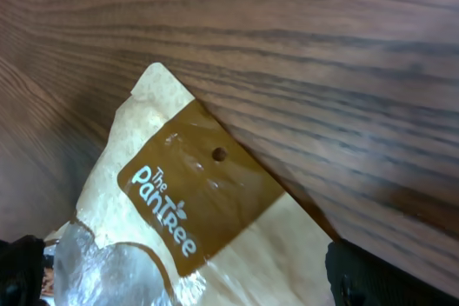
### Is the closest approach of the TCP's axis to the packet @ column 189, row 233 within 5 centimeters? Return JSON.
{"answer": true}

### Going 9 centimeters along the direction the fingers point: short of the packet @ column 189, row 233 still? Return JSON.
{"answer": false}

